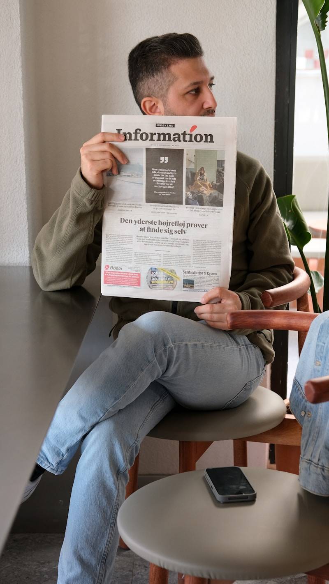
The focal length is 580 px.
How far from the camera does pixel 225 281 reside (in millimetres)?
1235

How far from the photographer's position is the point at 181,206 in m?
1.20

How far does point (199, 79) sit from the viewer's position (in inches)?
53.1

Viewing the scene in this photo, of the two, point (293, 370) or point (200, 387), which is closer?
point (200, 387)

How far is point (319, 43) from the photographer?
1547 millimetres

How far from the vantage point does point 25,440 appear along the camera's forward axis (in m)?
0.61

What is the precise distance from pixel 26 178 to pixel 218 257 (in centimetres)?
69

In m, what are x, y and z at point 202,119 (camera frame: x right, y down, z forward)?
(0.08, -0.35, 1.17)

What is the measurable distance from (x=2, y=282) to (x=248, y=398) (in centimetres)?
68

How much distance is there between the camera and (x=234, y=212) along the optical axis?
1343 millimetres

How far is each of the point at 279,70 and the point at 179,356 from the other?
109 cm

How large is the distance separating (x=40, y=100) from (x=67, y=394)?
3.37ft

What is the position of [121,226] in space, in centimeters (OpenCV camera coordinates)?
(-9, -14, 124)

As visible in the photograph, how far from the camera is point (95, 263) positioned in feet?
4.69

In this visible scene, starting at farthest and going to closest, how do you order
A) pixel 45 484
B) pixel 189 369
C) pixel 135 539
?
pixel 45 484 → pixel 189 369 → pixel 135 539

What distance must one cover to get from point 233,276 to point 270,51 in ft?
2.46

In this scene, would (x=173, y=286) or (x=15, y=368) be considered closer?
(x=15, y=368)

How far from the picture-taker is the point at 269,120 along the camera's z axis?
1.77 m

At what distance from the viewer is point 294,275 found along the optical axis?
1.45 meters

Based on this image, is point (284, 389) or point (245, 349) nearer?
point (245, 349)

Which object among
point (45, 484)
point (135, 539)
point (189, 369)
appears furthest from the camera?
point (45, 484)

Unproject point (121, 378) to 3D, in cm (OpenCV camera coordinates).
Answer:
(-8, 16, 108)

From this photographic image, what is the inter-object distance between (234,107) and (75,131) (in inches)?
19.3
